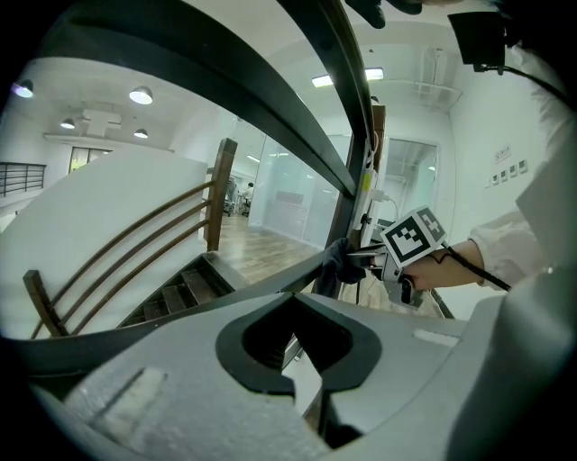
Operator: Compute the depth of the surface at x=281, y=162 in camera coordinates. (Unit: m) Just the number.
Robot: 3.129
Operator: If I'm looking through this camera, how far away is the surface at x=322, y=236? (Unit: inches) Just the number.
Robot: 101.7
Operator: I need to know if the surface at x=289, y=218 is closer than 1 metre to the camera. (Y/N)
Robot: N
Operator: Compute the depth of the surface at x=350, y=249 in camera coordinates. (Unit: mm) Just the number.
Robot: 291
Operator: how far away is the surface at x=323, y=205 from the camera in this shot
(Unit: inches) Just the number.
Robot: 100.7
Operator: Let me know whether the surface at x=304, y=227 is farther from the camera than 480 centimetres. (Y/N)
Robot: N
